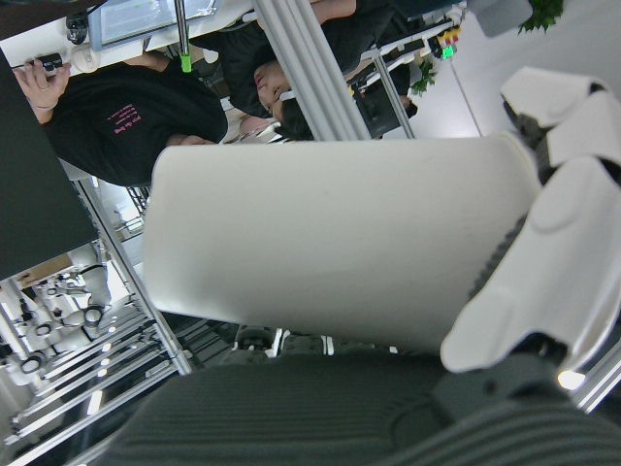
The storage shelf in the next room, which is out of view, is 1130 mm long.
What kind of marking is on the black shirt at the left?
Small pinkish-red lettering
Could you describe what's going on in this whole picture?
A large, smooth white object with rounded corners fills the middle of the view, with blurry white and dark gripper parts close to the camera. Behind it, people in dark clothes are near a white work surface, and the scene appears tilted or upside down. Metal frames, wheeled equipment and some green plants are also visible in the background.
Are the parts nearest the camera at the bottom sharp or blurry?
Blurry
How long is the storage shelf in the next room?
The storage shelf in the next room is 1130 mm long.
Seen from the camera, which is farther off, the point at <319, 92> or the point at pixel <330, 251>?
the point at <319, 92>
